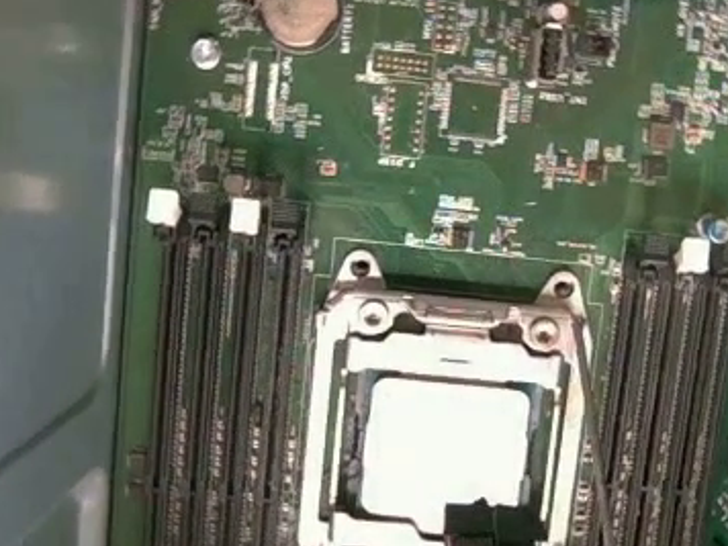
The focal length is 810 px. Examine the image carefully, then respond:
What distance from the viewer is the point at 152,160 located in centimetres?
22.4

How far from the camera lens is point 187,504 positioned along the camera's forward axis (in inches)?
9.22

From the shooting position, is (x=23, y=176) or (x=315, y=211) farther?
(x=315, y=211)

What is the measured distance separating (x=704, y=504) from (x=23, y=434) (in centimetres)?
17.8

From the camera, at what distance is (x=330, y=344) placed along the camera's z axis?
22.7 cm

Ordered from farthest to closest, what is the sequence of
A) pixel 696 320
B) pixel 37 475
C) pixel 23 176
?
pixel 696 320 → pixel 37 475 → pixel 23 176

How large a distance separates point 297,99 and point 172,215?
1.78 inches

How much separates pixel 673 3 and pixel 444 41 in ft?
0.208

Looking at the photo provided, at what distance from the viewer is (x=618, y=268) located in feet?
0.724

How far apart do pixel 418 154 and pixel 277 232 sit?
0.044 metres

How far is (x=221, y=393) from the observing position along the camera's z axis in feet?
0.760

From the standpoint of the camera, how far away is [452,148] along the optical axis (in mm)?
218

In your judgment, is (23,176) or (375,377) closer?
(23,176)

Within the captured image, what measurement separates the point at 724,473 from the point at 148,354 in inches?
6.40

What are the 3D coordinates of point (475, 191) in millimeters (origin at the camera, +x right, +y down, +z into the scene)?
(31, -22, 220)

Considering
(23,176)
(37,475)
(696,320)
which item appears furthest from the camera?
(696,320)

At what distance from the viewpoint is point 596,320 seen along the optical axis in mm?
223

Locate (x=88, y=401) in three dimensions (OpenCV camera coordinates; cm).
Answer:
(-7.1, 3.3, 21.9)

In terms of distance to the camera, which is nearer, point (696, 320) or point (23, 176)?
point (23, 176)

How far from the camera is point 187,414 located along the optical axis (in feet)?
0.767

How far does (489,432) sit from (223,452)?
0.245ft

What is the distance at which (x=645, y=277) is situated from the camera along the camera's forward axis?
0.209 m

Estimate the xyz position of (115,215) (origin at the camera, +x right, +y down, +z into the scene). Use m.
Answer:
(-0.065, -0.015, 0.220)
